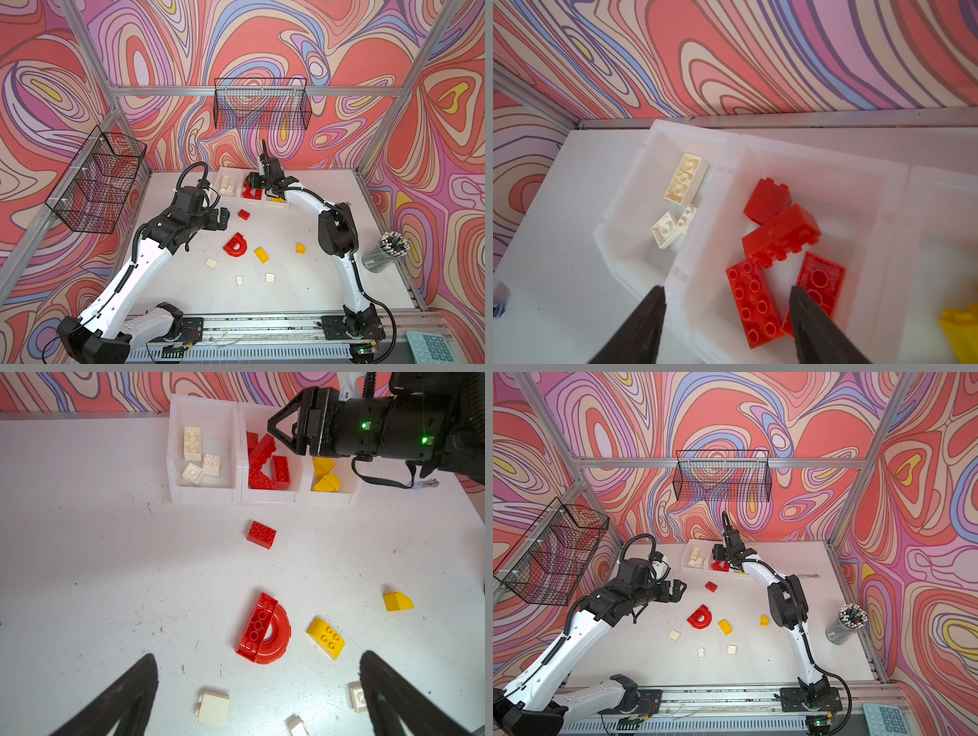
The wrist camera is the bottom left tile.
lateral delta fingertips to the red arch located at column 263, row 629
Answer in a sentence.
Lining my fingers up with the red arch located at column 263, row 629 takes a sideways move of 1.2 cm right.
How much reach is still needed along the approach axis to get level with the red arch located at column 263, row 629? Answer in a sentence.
Measured along the approach axis, the fingertips are short of the red arch located at column 263, row 629 by 17.7 cm.
